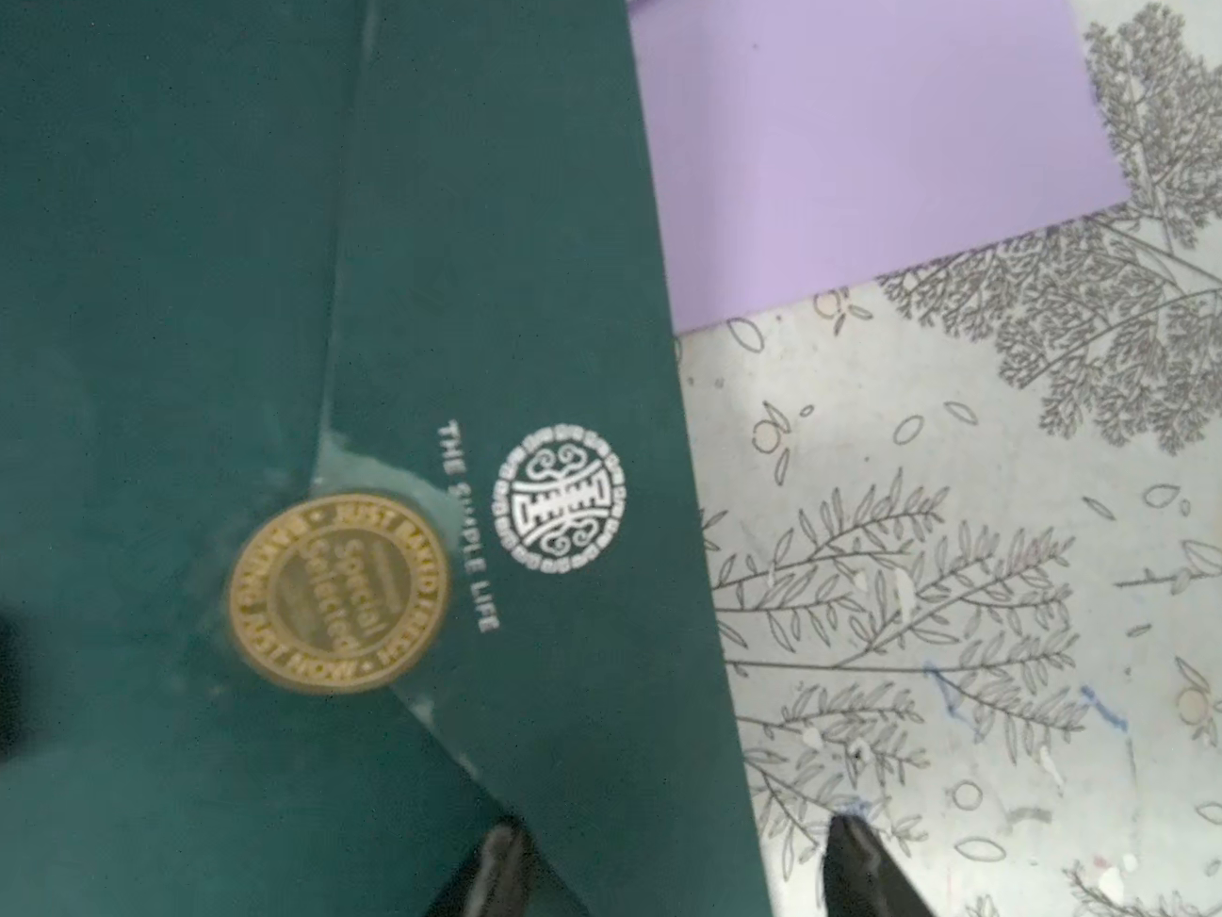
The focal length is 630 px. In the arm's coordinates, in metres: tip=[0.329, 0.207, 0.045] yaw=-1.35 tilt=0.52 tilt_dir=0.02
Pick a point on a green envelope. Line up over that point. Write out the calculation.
Green envelope: pixel (73, 219)
Spot straight below the gripper: (662, 774)
Offset right in the image ≈ -0.073 m
Offset up in the image ≈ 0.077 m
Image right, in the arm's axes = (cos(yaw), sin(yaw)) = (cos(-1.35), sin(-1.35)) = (0.219, -0.976)
Image up, in the arm's axes = (-sin(yaw), cos(yaw)) = (0.976, 0.219)
Move = offset right × image right + offset up × image up = -0.073 × (0.219, -0.976) + 0.077 × (0.976, 0.219) = (0.059, 0.088) m
Target = tip + move = (0.329, 0.207) + (0.059, 0.088) = (0.388, 0.295) m
Length of the move = √(0.059² + 0.088²) = 0.106 m
Lined up to begin with (within 0.02 m)? 0.106 ≥ 0.02, so no
